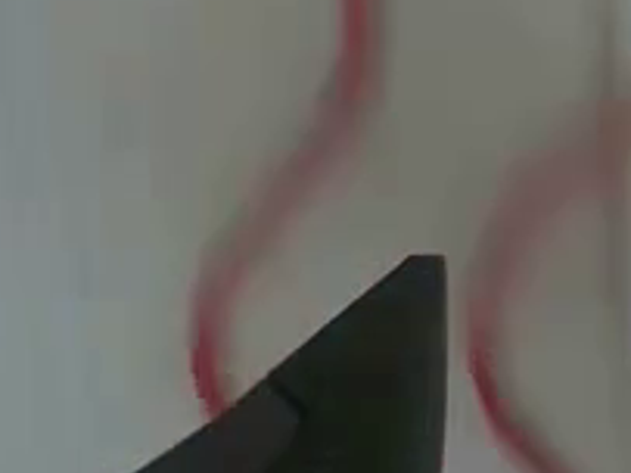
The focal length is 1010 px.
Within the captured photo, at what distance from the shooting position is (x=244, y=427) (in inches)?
2.77

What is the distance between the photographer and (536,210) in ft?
0.408

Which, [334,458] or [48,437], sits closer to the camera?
[334,458]

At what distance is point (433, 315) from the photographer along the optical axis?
0.091 m

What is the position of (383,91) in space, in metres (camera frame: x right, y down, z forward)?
(0.009, -0.018, 0.124)

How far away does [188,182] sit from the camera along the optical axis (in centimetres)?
13.3

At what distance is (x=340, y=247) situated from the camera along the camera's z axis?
13.1 centimetres

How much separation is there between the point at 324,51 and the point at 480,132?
0.022 metres

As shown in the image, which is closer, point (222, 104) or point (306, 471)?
point (306, 471)

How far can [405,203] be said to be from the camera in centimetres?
12.8

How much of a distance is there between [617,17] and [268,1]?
0.140 feet

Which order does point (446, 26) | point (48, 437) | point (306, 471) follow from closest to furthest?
point (306, 471) < point (446, 26) < point (48, 437)

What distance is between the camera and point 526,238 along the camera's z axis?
0.412 ft

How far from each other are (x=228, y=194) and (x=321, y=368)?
5.7 cm

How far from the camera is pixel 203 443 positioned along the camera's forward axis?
2.72 inches

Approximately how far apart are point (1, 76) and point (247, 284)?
41mm

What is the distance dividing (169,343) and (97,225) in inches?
0.72

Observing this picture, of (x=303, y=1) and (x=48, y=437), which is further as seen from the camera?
(x=48, y=437)

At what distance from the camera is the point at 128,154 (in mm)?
134

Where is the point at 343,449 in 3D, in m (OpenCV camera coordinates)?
(0.002, 0.013, 0.067)

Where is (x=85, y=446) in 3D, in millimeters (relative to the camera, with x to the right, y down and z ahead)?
(-31, 28, 147)

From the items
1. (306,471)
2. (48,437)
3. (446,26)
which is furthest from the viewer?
(48,437)
